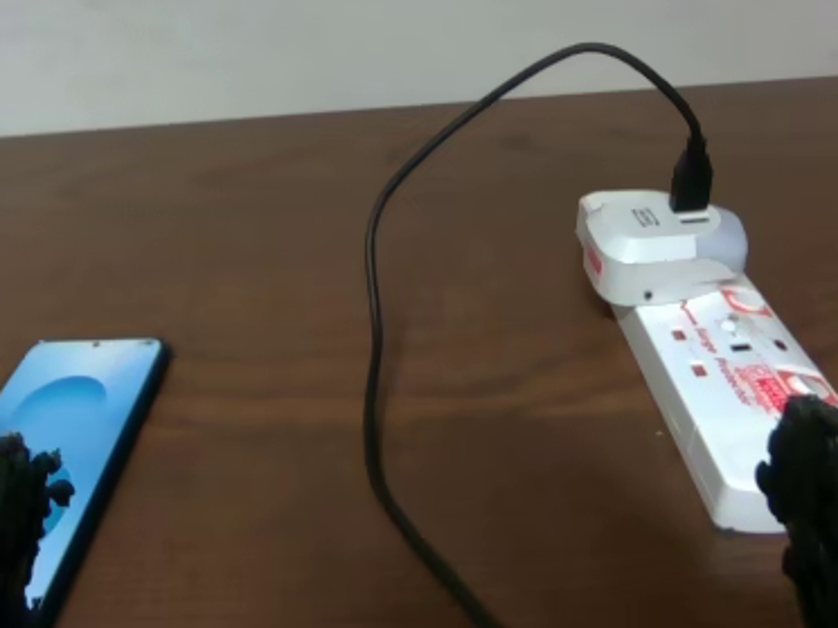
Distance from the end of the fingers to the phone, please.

Approx. 28.9 cm.

